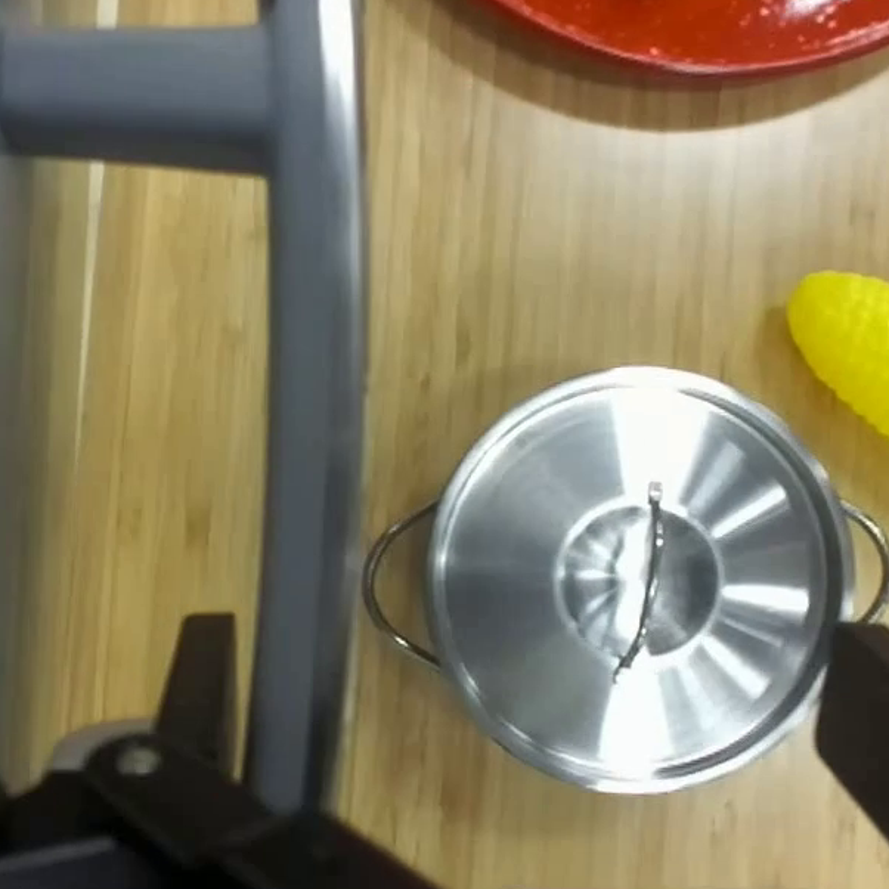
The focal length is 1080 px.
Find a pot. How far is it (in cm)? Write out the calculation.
Pixel: (641, 555)
Edge pixels: (485, 730), (790, 434)
Span in the image = √((790 - 485)² + (730 - 434)²) = 425 px
Actual span ≈ 12.2 cm
Depth = focal length × actual span / span in the image = 1080 × 12.2 / 425 = 31.0 cm
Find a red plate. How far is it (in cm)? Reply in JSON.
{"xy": [687, 31], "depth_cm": 36.2}
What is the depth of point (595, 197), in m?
0.369
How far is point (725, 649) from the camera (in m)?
0.306
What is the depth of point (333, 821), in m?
0.097
